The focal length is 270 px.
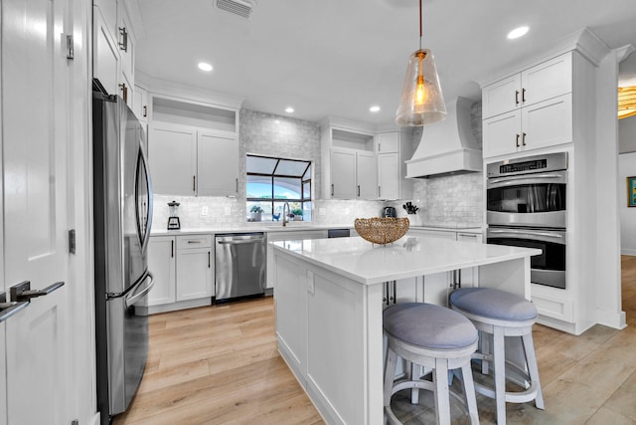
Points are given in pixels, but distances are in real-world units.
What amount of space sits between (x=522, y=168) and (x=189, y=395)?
3.60 metres

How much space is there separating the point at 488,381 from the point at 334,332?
4.11ft

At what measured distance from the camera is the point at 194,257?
126 inches

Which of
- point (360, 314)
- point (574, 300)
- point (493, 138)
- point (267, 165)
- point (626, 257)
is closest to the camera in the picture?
point (360, 314)

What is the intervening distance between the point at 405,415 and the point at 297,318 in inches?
32.0

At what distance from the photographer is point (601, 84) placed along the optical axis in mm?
2691

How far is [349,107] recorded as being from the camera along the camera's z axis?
13.6 feet

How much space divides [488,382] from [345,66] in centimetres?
311

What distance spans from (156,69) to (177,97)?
0.43 meters

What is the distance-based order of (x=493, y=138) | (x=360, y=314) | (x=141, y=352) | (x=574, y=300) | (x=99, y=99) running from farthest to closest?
(x=493, y=138) > (x=574, y=300) > (x=141, y=352) > (x=99, y=99) > (x=360, y=314)

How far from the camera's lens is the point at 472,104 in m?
3.93

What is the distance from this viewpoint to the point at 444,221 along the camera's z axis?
4406mm

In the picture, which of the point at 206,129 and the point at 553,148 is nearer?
the point at 553,148

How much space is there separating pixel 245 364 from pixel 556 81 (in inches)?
149

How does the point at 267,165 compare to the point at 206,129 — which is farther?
the point at 267,165

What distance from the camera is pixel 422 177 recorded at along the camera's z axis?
4492mm

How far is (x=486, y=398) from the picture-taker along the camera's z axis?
162 centimetres

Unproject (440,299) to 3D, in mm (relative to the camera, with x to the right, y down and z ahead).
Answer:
(810, 571, 1752)

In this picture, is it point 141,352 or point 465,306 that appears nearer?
point 465,306

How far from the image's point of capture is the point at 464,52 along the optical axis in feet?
8.80

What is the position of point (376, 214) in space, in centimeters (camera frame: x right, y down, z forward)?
(116, 4, 527)

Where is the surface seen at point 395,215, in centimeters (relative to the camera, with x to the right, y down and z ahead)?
(152, 6, 522)

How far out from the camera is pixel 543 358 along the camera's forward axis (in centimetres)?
206
